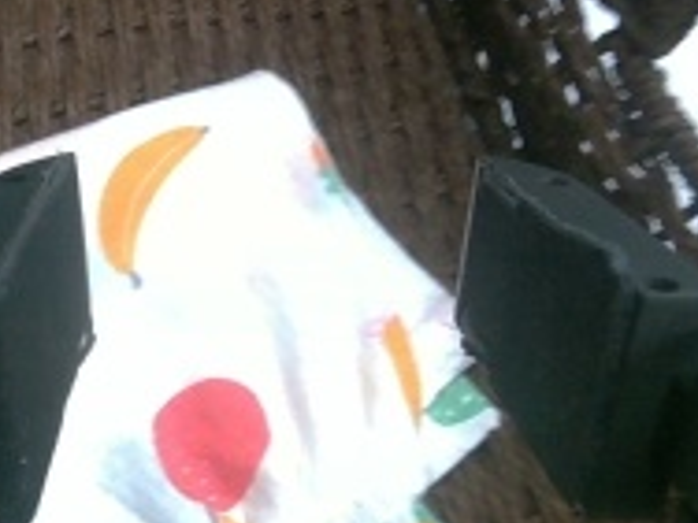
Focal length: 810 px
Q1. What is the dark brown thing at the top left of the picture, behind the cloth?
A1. It is a brown woven surface that looks like wicker.

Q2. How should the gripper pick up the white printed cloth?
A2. Pinch a fold or edge of the cloth gently and lift it slowly so it doesn't slip or snag on the woven surface.

Q3. Give the 3D distance separating point x=90, y=476 and point x=410, y=354.
A3. 8.3 cm

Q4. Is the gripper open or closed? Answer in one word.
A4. Open

Q5. Measure point x=306, y=202 to the spot at pixel x=551, y=20, straight line.
A5. 8.3 cm

Q6. Distance from point x=603, y=24 to point x=291, y=387?
A6. 11.9 cm

Q7. distance from camera to the spot at pixel x=551, y=20?
A7. 23.0 cm

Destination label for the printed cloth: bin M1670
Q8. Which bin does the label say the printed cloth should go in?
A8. The printed cloth should go in bin M1670.

